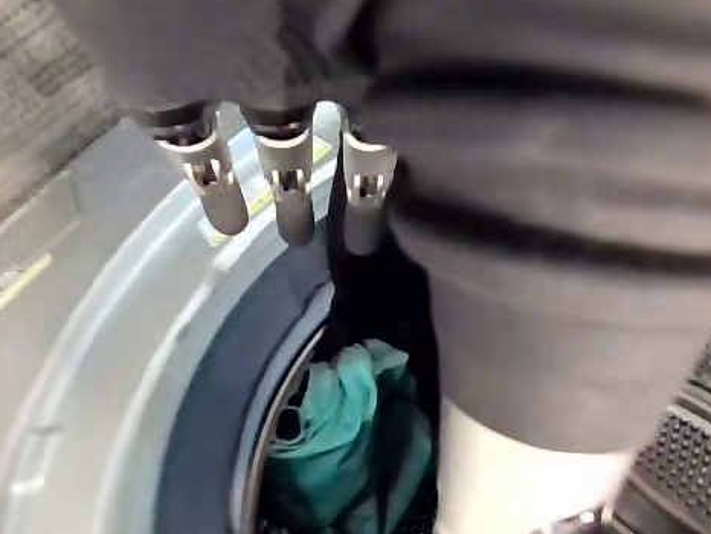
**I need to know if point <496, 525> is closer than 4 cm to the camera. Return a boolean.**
false

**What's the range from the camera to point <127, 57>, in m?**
0.069 m

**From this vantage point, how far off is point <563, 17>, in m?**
0.037 m

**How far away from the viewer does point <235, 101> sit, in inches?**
2.9 in

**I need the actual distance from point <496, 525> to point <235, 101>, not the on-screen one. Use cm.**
8.7 cm

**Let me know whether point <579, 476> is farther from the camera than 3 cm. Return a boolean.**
true

